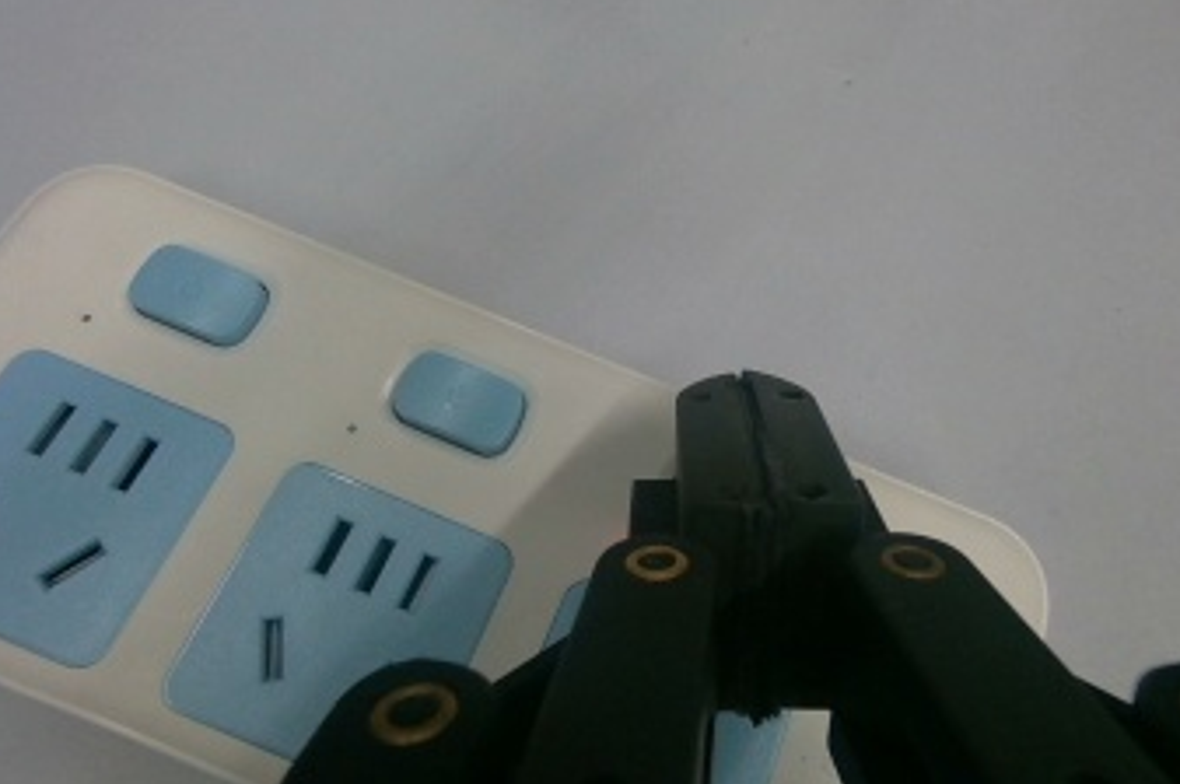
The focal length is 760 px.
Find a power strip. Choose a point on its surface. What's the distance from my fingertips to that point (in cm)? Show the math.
Where the fingertips would meet: pixel (733, 442), depth ≈ 11.4 cm
Power strip: pixel (285, 470), depth ≈ 10.6 cm
Forward = object depth − fingertip depth = 10.6 − 11.4 = -0.8 cm
Right of the fingertips ≈ -6.3 cm
Down from the fingertips ≈ 0.4 cm
Distance = √(forward² + right² + down²) = √((-0.8)² + (-6.3)² + 0.4²) = 6.4 cm
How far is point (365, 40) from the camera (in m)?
0.166
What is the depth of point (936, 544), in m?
0.074
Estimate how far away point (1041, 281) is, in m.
0.164
